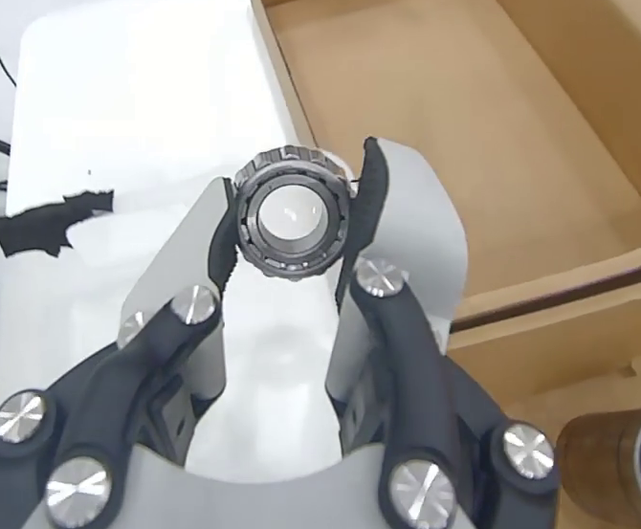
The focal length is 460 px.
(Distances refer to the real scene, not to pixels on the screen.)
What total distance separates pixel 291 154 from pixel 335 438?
19.3cm

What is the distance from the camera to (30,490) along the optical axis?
0.07 m

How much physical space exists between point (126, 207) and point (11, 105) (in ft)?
3.71

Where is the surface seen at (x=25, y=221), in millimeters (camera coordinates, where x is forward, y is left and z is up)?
(207, 143, 19)

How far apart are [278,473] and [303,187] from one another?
0.19 m

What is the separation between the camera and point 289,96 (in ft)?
0.93

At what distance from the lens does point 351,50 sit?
0.35 metres

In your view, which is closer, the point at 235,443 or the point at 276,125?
the point at 235,443

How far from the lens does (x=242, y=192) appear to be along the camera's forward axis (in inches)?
4.73

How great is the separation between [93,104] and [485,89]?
0.31 meters

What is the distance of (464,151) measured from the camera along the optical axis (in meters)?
0.32

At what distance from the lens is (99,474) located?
61mm

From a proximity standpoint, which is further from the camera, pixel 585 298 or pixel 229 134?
pixel 229 134

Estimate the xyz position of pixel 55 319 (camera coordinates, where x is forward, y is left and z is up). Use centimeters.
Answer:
(28.8, 17.1, -3.7)

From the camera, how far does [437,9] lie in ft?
1.18

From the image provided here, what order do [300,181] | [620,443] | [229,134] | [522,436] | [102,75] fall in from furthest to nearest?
[102,75], [229,134], [620,443], [300,181], [522,436]

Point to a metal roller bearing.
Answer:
[293, 215]

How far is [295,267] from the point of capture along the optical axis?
12.7cm
